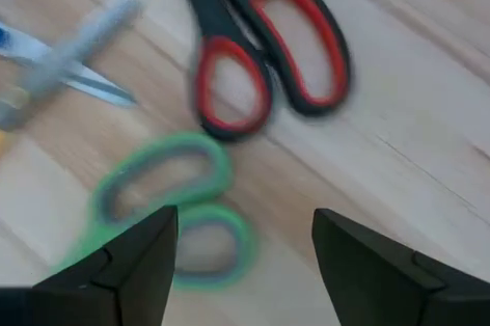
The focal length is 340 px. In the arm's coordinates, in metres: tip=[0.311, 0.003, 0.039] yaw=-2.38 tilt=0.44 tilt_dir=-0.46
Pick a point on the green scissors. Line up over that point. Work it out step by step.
Green scissors: pixel (199, 214)
Spot straight below the gripper: (254, 208)
Offset right in the image ≈ -0.026 m
Offset up in the image ≈ -0.003 m
Image right, in the arm's axes = (cos(yaw), sin(yaw)) = (cos(-2.38), sin(-2.38)) = (-0.724, -0.690)
Image up, in the arm's axes = (-sin(yaw), cos(yaw)) = (0.690, -0.724)
Move = offset right × image right + offset up × image up = -0.026 × (-0.724, -0.690) + (-0.003) × (0.690, -0.724) = (0.017, 0.020) m
Goal = tip + move = (0.311, 0.003) + (0.017, 0.020) = (0.328, 0.023) m
Length of the move = √(0.017² + 0.020²) = 0.026 m
Lined up already (within 0.02 m)? 0.026 ≥ 0.02, so no
